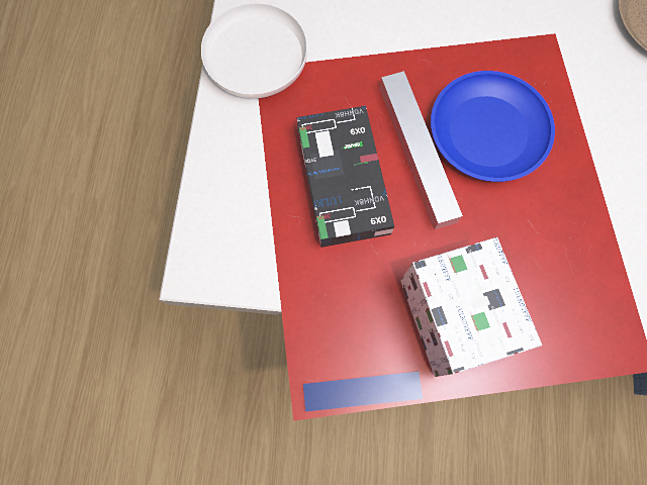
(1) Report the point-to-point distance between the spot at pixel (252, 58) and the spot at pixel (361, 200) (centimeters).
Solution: 22.1
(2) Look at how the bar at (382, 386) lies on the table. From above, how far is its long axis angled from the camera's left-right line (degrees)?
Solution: 6
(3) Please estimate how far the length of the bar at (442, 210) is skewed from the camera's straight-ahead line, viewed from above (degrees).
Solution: 17
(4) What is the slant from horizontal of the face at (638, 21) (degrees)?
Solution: 0
